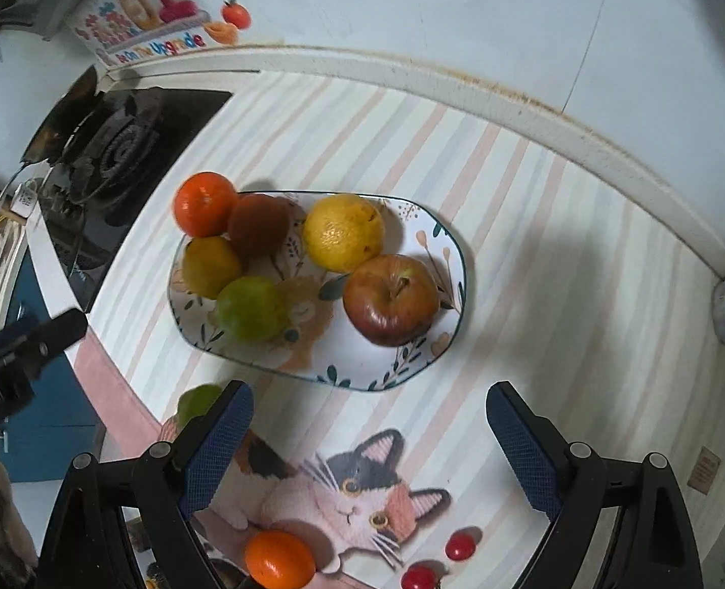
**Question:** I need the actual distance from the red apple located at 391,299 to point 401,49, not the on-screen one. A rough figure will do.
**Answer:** Estimated: 11 inches.

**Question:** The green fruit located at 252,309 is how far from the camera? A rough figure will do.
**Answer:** Close to 9 inches.

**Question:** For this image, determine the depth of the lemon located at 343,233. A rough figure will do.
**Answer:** 8 inches from the camera.

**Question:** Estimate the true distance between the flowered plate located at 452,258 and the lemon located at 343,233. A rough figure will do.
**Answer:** About 3 inches, straight-line.

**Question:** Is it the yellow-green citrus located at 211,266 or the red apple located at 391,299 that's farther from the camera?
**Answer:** The yellow-green citrus is the farther one.

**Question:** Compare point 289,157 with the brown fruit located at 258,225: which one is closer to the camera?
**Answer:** That's the brown fruit located at 258,225.

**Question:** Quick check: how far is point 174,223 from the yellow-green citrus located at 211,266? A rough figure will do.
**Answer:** They're about 6 inches apart.

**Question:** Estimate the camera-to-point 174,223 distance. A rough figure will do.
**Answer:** Close to 13 inches.

